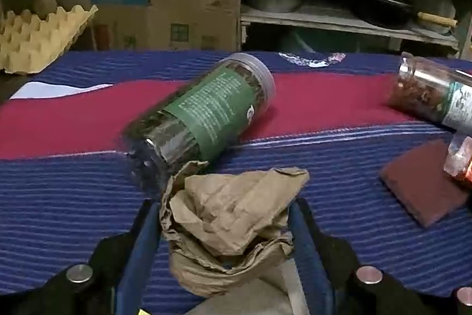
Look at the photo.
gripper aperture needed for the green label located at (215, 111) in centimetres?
approximately 4.7 cm
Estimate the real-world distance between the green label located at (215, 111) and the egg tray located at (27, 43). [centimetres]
approximately 54.6 cm
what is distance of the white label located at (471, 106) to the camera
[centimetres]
approximately 26.7 cm
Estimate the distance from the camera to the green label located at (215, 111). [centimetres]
approximately 24.0 cm
